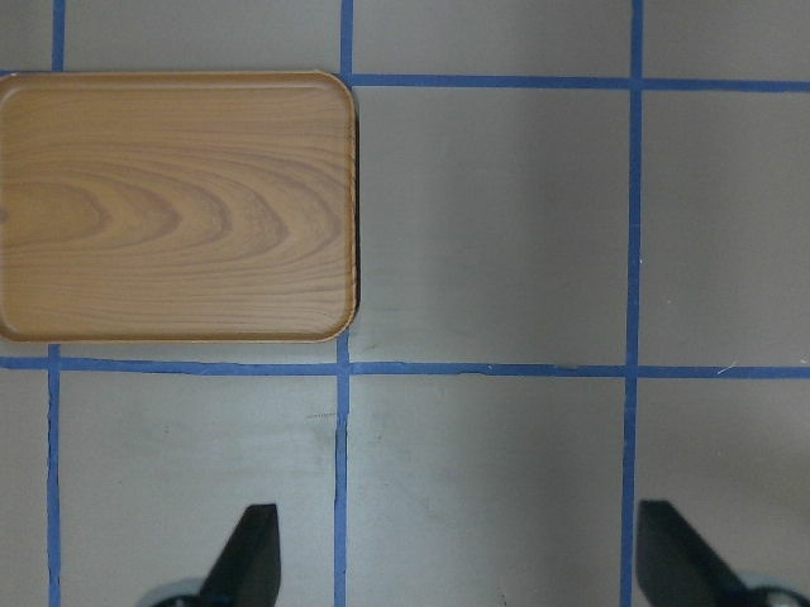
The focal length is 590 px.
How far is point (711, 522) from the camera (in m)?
0.497
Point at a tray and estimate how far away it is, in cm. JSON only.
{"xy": [179, 205], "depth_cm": 49.0}
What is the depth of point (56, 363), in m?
0.494
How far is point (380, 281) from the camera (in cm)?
49.3
